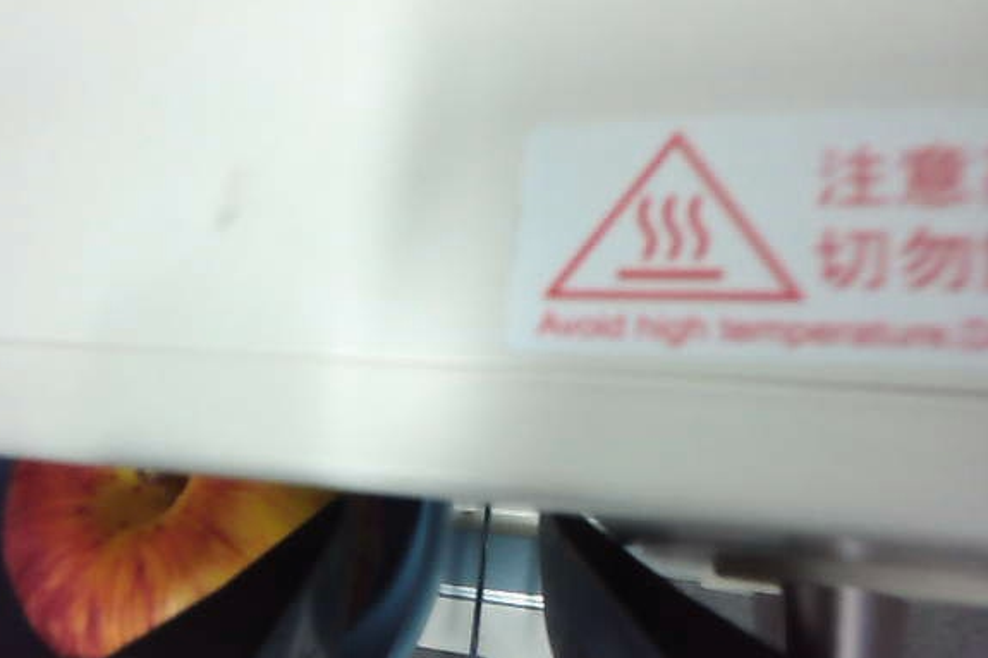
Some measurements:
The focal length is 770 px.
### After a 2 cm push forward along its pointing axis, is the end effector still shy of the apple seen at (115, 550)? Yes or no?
No.

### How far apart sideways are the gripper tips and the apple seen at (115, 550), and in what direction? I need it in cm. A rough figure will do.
left: 6

